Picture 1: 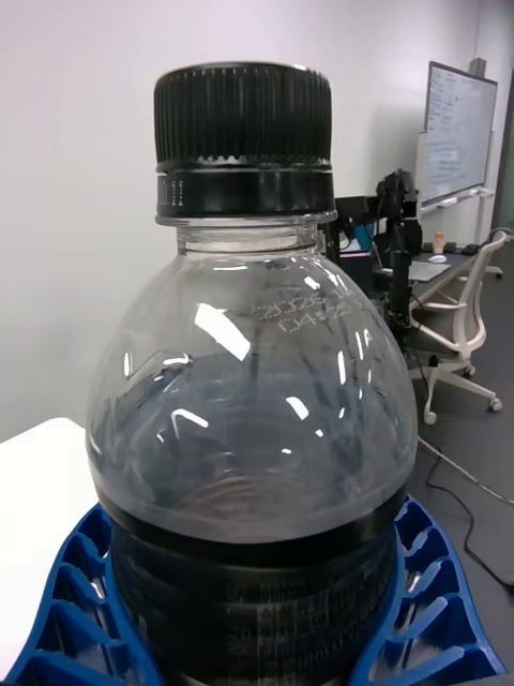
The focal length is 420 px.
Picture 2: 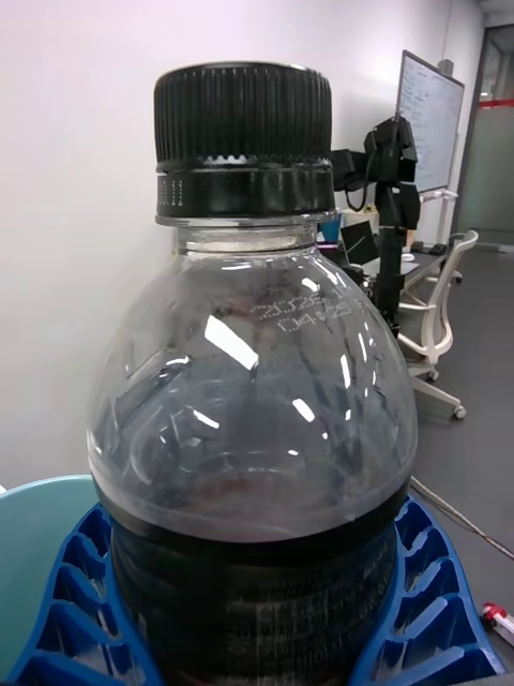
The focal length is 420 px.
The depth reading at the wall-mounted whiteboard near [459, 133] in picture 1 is 3.29m.
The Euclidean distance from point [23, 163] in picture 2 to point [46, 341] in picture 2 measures 0.58m.
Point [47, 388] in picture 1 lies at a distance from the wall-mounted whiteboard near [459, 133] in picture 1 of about 3.49m.
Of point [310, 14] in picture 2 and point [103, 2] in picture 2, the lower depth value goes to point [103, 2] in picture 2.
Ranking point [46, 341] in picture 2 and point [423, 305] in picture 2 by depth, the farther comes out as point [423, 305] in picture 2.
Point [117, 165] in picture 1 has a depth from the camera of 1.56m.
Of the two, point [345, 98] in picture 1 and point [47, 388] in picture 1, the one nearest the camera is point [47, 388] in picture 1.
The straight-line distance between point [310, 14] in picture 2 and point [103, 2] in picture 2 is 1.35m.
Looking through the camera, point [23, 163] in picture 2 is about 1.26m away.
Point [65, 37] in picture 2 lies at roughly 1.27m from the camera.
